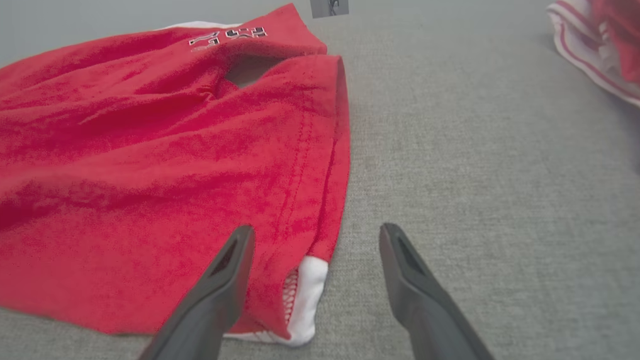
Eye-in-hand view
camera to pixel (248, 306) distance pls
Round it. Roughly 11 cm from the viewpoint.
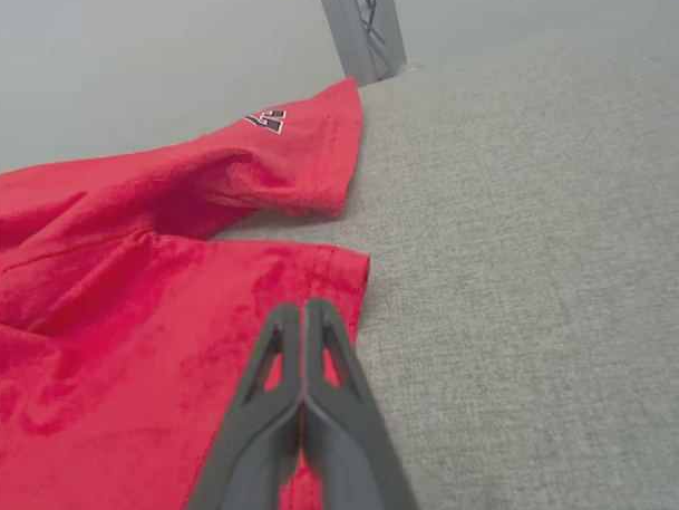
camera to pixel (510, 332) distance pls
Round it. Roughly 16 cm from the viewpoint.
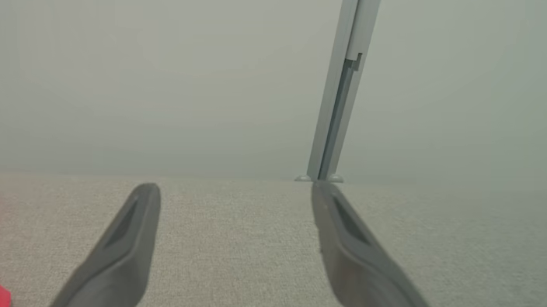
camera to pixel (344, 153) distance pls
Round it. Roughly 83 cm from the viewpoint.
